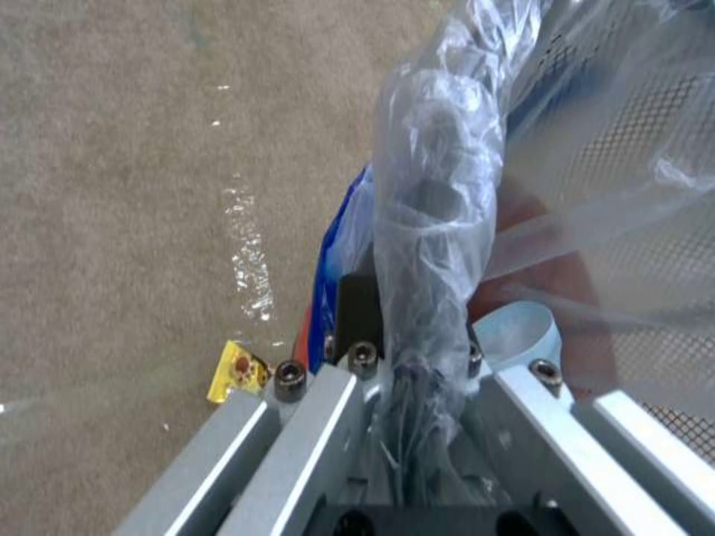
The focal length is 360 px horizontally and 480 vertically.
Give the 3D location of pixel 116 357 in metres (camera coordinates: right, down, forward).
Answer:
(-0.263, 0.075, 0.394)

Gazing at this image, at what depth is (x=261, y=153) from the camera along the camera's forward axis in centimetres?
55.2

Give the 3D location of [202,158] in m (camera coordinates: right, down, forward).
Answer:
(-0.219, -0.114, 0.513)

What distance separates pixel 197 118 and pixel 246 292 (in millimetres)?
218

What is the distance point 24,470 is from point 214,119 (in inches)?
15.07

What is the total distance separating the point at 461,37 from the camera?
117 millimetres

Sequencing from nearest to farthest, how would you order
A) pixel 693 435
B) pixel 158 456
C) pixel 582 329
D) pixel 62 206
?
pixel 693 435 < pixel 582 329 < pixel 158 456 < pixel 62 206

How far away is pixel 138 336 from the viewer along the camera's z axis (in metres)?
0.408

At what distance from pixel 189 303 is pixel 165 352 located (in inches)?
2.01

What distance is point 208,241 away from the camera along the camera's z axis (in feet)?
1.561

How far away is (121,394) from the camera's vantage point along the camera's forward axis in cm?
38.4

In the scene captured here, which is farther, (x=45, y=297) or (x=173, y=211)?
(x=173, y=211)

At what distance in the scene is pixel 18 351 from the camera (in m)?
0.364

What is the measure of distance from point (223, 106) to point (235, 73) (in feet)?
0.198

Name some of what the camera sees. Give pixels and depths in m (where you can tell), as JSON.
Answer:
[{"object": "floor", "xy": [111, 185], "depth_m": 0.454}, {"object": "yellow wrapper", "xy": [237, 370], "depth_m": 0.425}, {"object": "trash bin", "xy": [634, 150]}]

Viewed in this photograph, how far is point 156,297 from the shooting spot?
429 mm

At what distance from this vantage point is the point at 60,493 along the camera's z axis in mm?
340

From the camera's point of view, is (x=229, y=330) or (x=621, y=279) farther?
(x=229, y=330)
